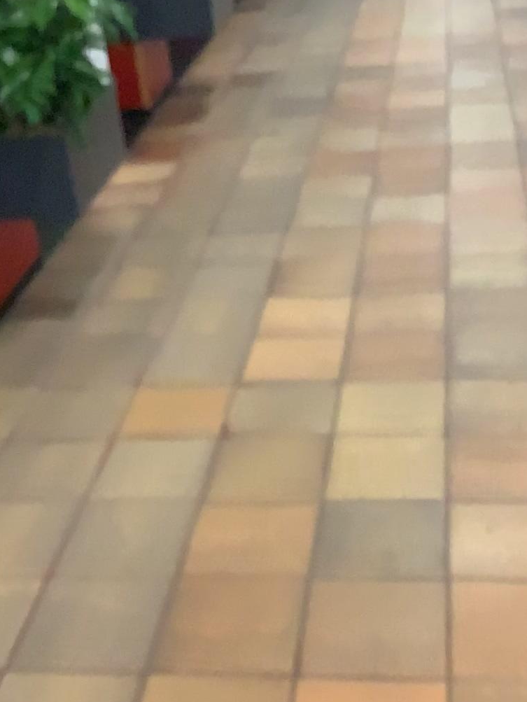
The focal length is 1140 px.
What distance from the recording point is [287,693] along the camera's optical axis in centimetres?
182

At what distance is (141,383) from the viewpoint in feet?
9.22

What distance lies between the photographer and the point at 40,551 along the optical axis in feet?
7.35

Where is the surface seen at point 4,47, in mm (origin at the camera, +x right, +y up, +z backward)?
(-628, 734, -2794)

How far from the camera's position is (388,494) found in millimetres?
2289

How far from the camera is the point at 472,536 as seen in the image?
84.2 inches

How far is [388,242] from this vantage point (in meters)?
3.47

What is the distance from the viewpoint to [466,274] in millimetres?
3200

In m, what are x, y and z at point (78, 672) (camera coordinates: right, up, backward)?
(-0.32, -0.55, -1.92)

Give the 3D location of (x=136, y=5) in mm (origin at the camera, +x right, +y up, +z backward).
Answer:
(-515, 1389, -4646)

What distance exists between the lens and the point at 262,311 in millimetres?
3126

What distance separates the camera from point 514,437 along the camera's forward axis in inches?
95.6

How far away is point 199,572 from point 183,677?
0.28 meters
